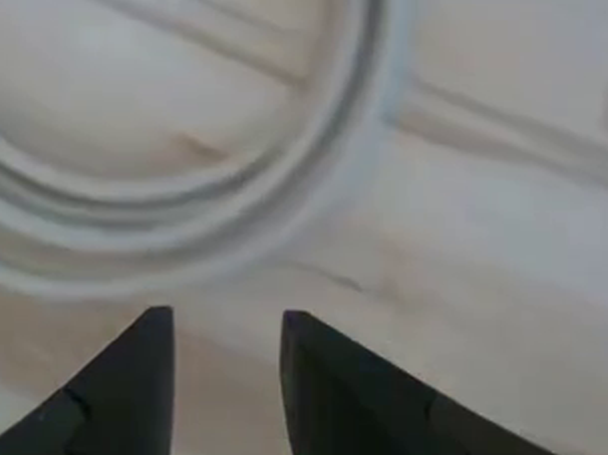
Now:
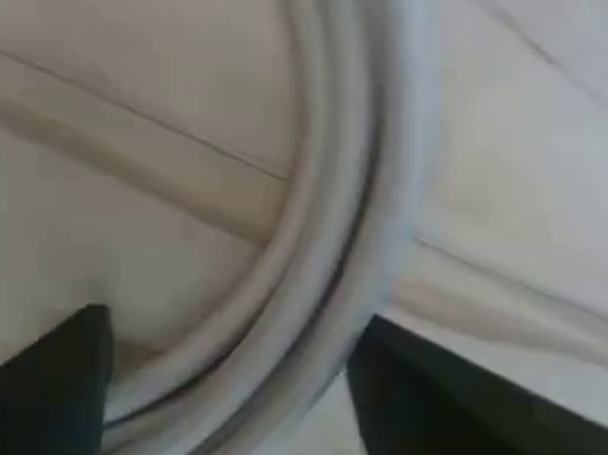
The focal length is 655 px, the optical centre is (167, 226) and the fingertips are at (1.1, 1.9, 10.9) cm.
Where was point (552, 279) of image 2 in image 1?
[514, 106]
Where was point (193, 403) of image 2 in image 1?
[240, 189]
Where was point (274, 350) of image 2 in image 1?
[300, 151]
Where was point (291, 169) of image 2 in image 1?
[320, 40]
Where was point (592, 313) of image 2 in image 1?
[552, 131]
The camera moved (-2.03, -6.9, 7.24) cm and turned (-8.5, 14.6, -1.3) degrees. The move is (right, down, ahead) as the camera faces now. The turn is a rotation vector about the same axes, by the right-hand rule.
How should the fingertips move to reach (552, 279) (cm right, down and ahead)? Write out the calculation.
In image 1: (514, 106)
Lens distortion: small
Without the rotation = (514, 106) rotated by (8.5, -14.6, 1.3) degrees = (334, 24)
Shift in y = 24 - 279 = -255 px
Pixels from centre = 24 - 226 = -202 px
Depth = (focal length * move down - pixels from centre * move ahead) / shift = (655 * (-6.9) - (-202) * 7.24) / (-255) = (-4519.5 - (-1462.48)) / (-255) = -3057.02 / (-255) = 12.0 cm
Right of the camera = (x - centre x) * depth / focal length = (552 - 167) * 12.0 / 655 = 7.1 cm
Down from the camera = (y - centre y) * depth / focal length = (279 - 226) * 12.0 / 655 = 1.0 cm
From the fingertips = (right, down, depth) - fingertips = (7.1, 1.0, 12.0) - (1.1, 1.9, 10.9) = (6.0, -0.9, 1.1) cm
Is that point where the fingertips would close? no
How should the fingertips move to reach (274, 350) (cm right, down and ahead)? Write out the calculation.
In image 1: (300, 151)
Lens distortion: small
Without the rotation = (300, 151) rotated by (8.5, -14.6, 1.3) degrees = (135, 53)
Shift in y = 53 - 350 = -297 px
Pixels from centre = 53 - 226 = -173 px
Depth = (focal length * move down - pixels from centre * move ahead) / shift = (655 * (-6.9) - (-173) * 7.24) / (-297) = (-4519.5 - (-1252.52)) / (-297) = -3266.98 / (-297) = 11.0 cm
Right of the camera = (x - centre x) * depth / focal length = (274 - 167) * 11.0 / 655 = 1.8 cm
Down from the camera = (y - centre y) * depth / focal length = (350 - 226) * 11.0 / 655 = 2.1 cm
From the fingertips = (right, down, depth) - fingertips = (1.8, 2.1, 11.0) - (1.1, 1.9, 10.9) = (0.7, 0.2, 0.1) cm
Is that point where the fingertips would close? yes
